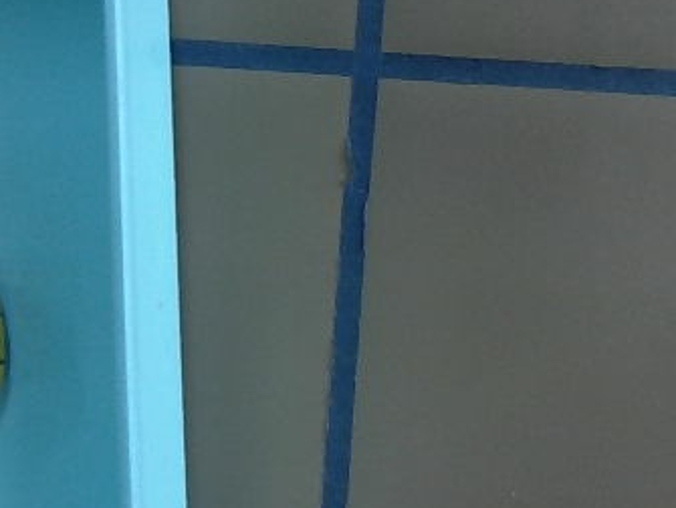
- the spot at pixel (x=499, y=29) z-depth: 349 millimetres
- the spot at pixel (x=648, y=261) distance to camera: 355 millimetres
- farther target (the spot at pixel (x=269, y=414), the spot at pixel (x=148, y=132)): the spot at pixel (x=269, y=414)
- distance between the spot at pixel (x=269, y=109) and the spot at pixel (x=269, y=414): 117 millimetres
